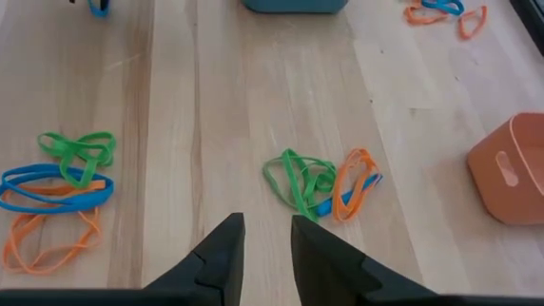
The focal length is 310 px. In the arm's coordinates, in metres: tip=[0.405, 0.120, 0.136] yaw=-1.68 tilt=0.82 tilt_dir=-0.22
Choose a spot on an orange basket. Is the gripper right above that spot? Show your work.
Orange basket: pixel (507, 156)
Spot straight below the gripper: (232, 276)
Error right in the image ~ 0.246 m
Error up in the image ~ 0.104 m
Image right, in the arm's axes = (cos(yaw), sin(yaw)) = (cos(-1.68), sin(-1.68)) = (-0.109, -0.994)
Image up, in the arm's axes = (-sin(yaw), cos(yaw)) = (0.994, -0.109)
Move = error right * image right + error up * image up = 0.246 * (-0.109, -0.994) + 0.104 * (0.994, -0.109) = (0.077, -0.256) m
Target = tip + move = (0.405, 0.120) + (0.077, -0.256) = (0.482, -0.136) m
Distance to move = sqrt(0.077**2 + (-0.256)**2) = 0.267 m
Lined up (within 0.02 m)? 0.267 >= 0.02, so no
